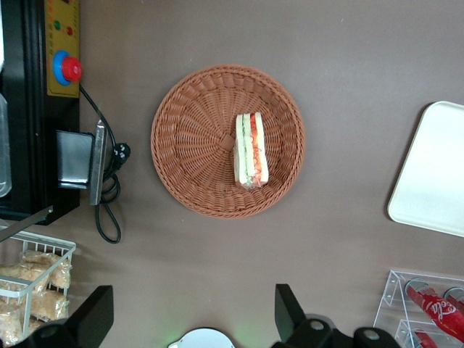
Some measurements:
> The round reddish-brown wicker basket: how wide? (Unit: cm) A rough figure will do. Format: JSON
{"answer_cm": 29}
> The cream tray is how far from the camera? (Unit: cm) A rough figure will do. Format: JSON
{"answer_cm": 60}
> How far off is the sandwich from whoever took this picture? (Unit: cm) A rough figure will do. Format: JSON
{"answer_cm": 50}
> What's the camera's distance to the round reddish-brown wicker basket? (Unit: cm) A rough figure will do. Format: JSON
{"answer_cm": 57}
